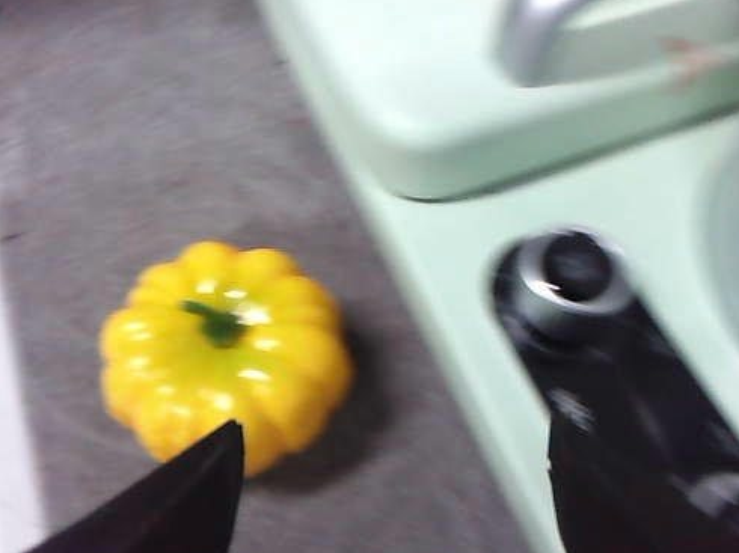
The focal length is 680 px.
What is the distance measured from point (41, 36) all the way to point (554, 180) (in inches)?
11.38

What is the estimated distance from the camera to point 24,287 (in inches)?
11.56

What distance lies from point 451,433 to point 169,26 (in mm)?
271

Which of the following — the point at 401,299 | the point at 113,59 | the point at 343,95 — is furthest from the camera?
the point at 113,59

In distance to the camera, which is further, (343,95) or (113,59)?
(113,59)

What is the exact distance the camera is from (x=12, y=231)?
0.309m

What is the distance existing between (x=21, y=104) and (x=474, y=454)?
278mm

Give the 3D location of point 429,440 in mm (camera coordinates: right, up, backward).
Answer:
(23, -63, -258)

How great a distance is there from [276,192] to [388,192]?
0.088m

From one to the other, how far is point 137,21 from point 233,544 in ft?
0.936

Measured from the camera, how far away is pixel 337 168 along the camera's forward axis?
12.89 inches

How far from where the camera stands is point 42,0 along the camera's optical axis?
0.390 metres

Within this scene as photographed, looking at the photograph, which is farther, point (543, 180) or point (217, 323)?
point (543, 180)

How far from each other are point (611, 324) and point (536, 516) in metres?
0.065

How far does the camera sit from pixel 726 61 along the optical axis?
0.798ft

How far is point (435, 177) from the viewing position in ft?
0.772

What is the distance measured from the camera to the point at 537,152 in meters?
0.243

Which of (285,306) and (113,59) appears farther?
(113,59)

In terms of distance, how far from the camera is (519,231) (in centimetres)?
24.0

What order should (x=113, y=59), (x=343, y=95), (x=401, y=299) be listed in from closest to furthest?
(x=343, y=95)
(x=401, y=299)
(x=113, y=59)

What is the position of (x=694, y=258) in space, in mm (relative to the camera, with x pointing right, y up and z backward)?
(114, 6, -236)

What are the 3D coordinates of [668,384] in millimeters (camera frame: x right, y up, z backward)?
(94, -34, -210)

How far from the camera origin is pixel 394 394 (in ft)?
0.879
